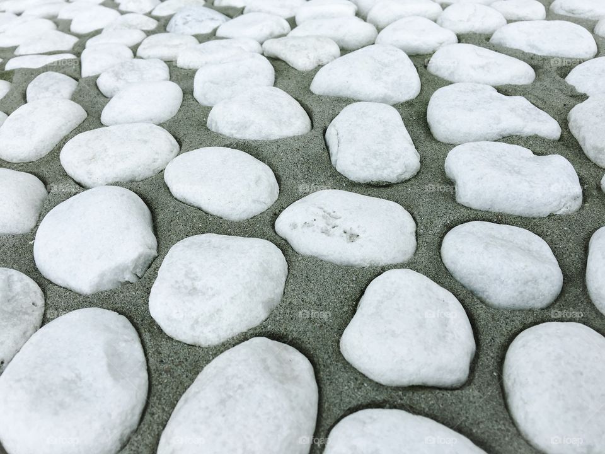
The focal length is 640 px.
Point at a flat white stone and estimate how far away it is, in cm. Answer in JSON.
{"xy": [348, 228], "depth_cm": 39.3}
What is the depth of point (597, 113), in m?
0.470
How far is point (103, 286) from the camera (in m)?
0.386
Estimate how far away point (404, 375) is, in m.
0.335
